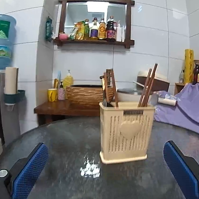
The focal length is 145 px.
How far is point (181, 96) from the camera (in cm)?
115.7
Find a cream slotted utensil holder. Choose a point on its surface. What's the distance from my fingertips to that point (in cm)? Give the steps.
Where the fingertips would meet: at (106, 139), depth ≈ 13.1 cm
Cream slotted utensil holder: at (126, 131), depth ≈ 36.0 cm
Forward = object depth − fingertip depth = 36.0 − 13.1 = 22.9 cm
Right of the fingertips ≈ 5.2 cm
Down from the fingertips ≈ 4.1 cm
Total distance = √(forward² + right² + down²) = √(22.9² + 5.2² + 4.1²) = 23.8 cm
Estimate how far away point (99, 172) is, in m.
0.331
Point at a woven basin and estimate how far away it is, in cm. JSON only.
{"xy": [88, 95], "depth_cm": 97.4}
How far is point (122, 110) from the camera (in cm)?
34.5
